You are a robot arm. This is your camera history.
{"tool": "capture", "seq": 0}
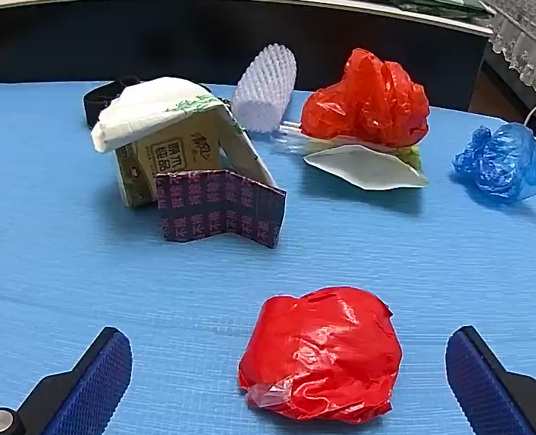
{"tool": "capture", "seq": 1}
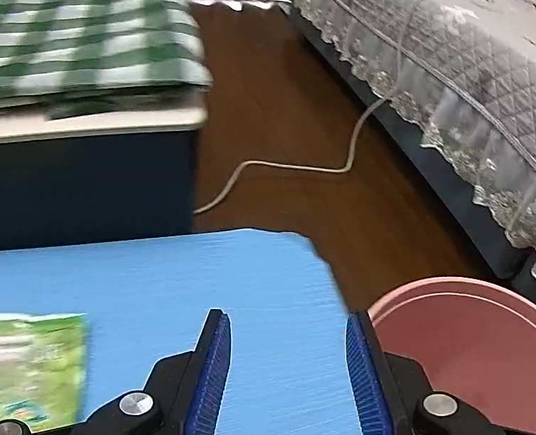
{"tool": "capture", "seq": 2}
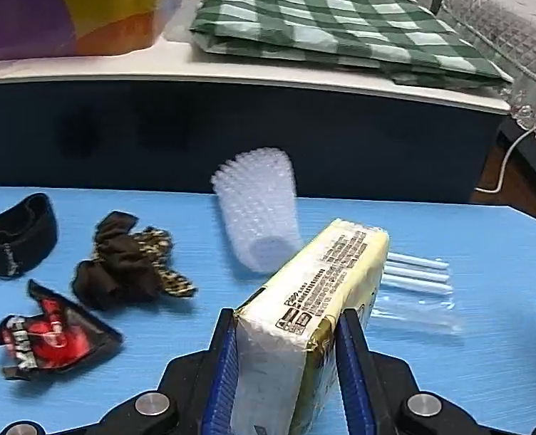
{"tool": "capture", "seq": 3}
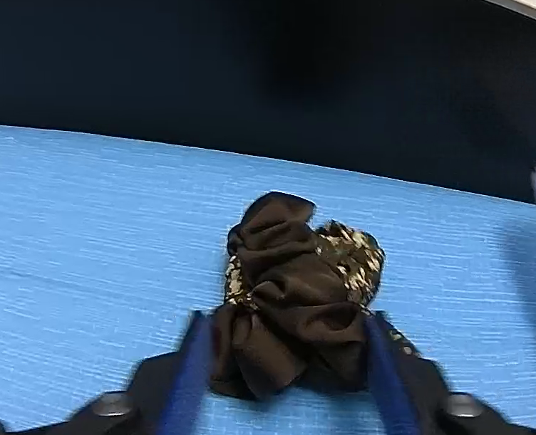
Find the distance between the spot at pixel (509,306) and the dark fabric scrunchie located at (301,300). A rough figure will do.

10 cm

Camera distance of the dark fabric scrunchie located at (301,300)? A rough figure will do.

11 cm

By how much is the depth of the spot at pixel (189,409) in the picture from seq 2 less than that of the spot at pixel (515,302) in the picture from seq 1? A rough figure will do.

29 cm

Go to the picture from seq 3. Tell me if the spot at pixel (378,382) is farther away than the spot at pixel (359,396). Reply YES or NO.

NO

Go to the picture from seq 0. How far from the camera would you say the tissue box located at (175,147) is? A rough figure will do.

29 cm

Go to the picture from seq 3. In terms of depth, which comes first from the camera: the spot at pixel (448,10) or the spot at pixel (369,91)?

the spot at pixel (448,10)

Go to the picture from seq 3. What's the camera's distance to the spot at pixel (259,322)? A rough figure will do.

11 cm

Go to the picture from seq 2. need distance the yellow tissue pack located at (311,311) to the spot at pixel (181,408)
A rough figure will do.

5 cm

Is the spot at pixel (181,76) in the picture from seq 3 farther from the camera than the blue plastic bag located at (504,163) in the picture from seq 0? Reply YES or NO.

NO

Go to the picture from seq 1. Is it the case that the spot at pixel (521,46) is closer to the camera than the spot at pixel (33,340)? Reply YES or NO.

NO

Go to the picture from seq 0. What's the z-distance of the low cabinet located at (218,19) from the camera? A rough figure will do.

40 cm

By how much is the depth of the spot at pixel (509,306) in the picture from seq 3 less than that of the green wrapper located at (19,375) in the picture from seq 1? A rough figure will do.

6 cm

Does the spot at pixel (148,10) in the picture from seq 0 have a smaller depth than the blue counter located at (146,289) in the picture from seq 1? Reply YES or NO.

NO

